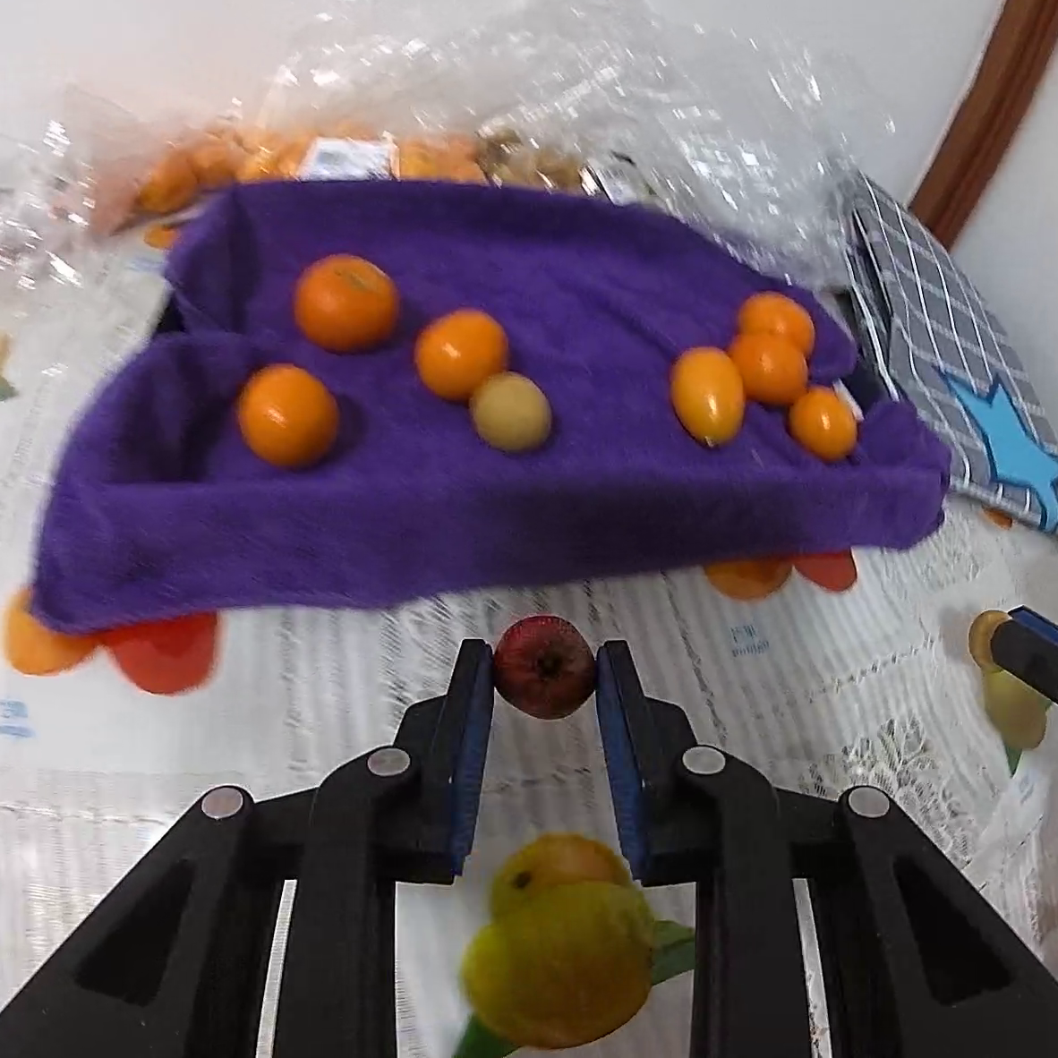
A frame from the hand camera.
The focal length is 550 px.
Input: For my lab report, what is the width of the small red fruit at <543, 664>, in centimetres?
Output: 2.2
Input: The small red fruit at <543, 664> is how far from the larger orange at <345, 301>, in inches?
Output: 6.0
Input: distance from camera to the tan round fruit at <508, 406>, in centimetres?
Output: 18.1
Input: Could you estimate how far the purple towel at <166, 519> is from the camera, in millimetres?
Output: 119
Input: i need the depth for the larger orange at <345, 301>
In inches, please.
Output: 7.3
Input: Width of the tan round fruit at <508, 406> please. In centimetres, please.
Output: 2.6
